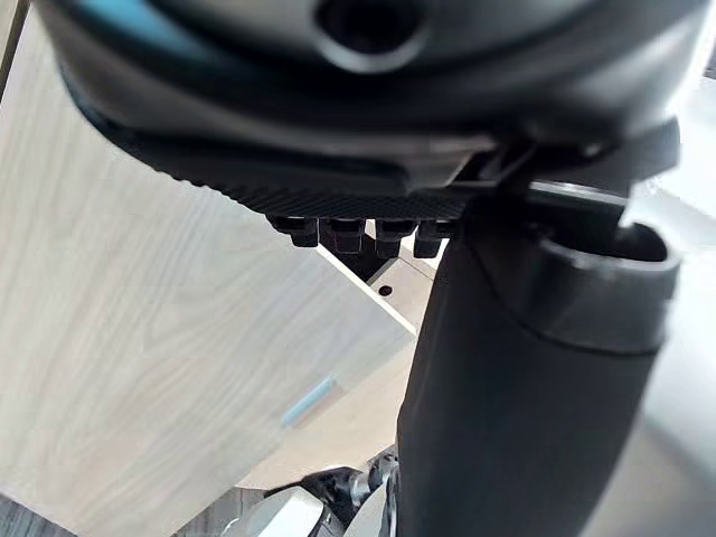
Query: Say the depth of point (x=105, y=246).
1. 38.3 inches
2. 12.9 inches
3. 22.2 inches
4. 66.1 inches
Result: 2
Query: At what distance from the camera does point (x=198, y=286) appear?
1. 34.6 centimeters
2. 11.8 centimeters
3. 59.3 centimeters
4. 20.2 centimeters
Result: 1
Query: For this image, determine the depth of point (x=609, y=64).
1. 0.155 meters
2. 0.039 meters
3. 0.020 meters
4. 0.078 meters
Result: 2
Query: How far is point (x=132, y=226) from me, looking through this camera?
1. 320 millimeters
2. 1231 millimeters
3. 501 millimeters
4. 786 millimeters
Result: 1
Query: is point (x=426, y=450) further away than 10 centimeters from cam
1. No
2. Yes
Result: 1
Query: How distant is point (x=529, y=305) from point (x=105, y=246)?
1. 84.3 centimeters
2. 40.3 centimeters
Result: 2
